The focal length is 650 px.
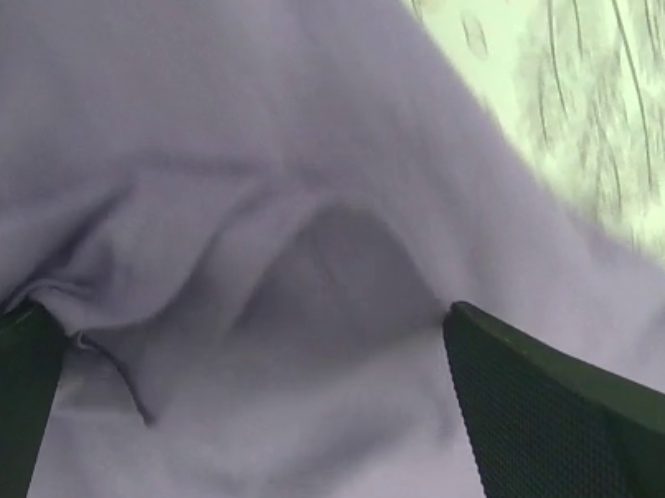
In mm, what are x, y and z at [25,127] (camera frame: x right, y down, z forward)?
(-64, -25, 129)

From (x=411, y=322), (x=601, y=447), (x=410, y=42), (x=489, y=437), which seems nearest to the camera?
(x=601, y=447)

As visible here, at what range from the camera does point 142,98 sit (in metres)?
0.135

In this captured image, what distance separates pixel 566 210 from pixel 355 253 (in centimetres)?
6.2

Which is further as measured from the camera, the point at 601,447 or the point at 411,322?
the point at 411,322

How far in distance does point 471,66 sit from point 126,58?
0.083 meters

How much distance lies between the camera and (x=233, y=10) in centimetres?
13.7

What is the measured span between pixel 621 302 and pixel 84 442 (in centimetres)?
14.6

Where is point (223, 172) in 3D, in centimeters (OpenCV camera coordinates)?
(-2.5, -1.7, 14.6)

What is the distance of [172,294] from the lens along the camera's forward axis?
0.147m

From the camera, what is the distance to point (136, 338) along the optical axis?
0.488 feet

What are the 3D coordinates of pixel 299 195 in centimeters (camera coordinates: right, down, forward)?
(-0.8, -1.3, 15.3)

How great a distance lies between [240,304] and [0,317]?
5.4 centimetres

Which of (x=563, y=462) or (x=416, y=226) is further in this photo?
(x=416, y=226)

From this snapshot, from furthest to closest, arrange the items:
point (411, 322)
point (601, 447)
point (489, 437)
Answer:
point (411, 322) → point (489, 437) → point (601, 447)

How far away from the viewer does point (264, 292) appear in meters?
0.156

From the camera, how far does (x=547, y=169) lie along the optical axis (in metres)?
0.177

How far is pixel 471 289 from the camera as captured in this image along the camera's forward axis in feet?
0.550

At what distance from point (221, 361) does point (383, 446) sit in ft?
0.176

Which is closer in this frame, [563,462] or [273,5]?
[563,462]

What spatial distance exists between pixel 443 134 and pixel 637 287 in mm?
79

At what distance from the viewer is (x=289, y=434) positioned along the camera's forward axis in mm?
170

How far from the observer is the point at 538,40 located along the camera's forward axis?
16.5 cm
